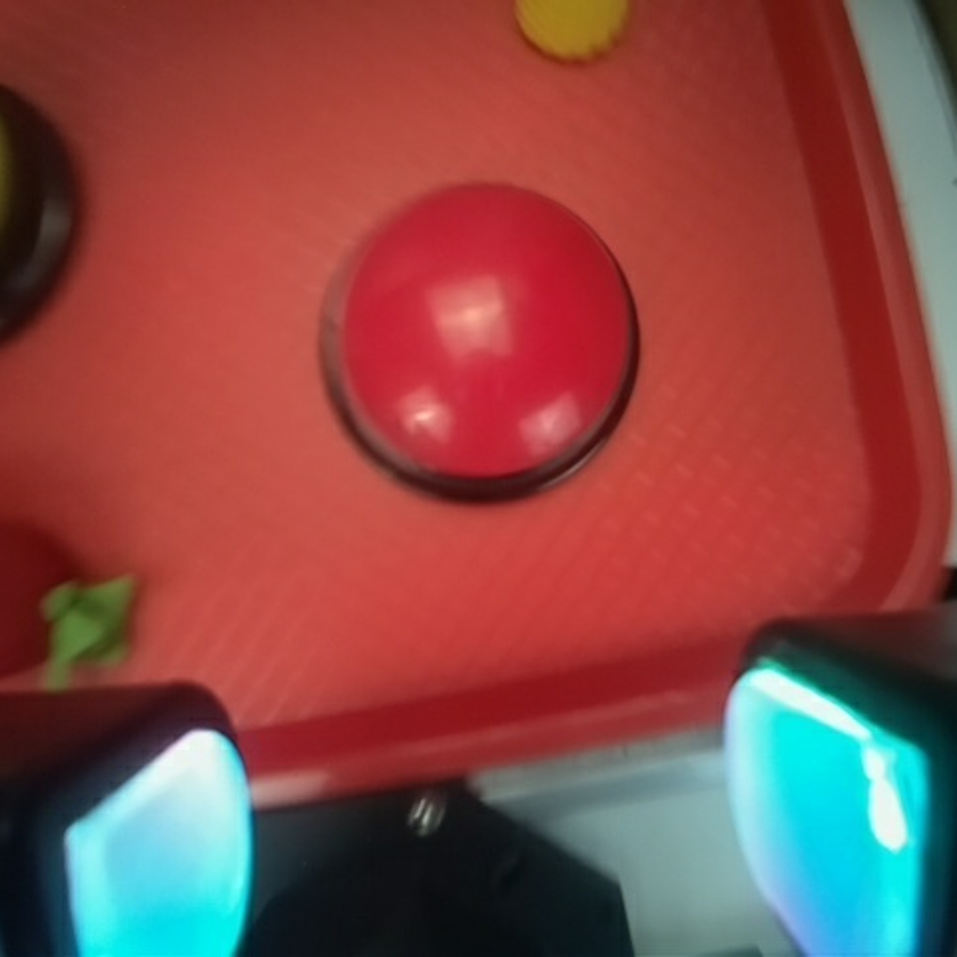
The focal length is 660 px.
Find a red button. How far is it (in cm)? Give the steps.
Location: (481, 314)
Edge pixels: (389, 467), (576, 218)
Span in pixels = sqrt((576 - 389)**2 + (467 - 218)**2) = 311 px
Real span ~ 7.6 cm
Distance from the camera = focal length * real span / span in pixels = 660 * 7.6 / 311 = 16.1 cm
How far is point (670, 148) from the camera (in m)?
0.191
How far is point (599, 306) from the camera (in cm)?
15.8
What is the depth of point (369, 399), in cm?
15.7
